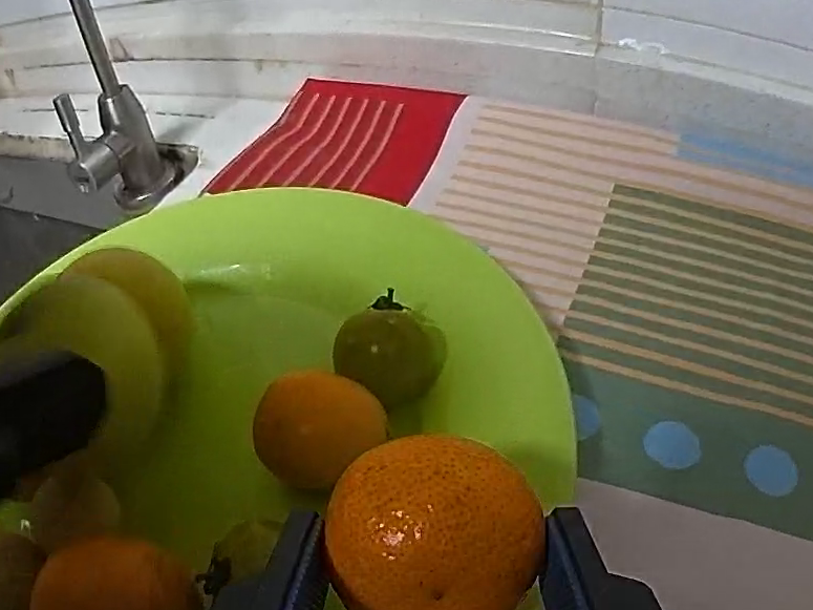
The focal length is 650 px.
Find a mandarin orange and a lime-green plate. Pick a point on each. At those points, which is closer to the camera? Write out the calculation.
Mandarin orange: pixel (435, 538), depth ~ 10.1 cm
Lime-green plate: pixel (509, 301), depth ~ 19.1 cm
Compare the depths: 10.1 < 19.1
Answer: mandarin orange
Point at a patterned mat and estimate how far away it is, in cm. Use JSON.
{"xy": [729, 322], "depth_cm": 20.5}
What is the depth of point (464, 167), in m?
0.268
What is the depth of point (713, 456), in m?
0.173
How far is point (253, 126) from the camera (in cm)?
32.5
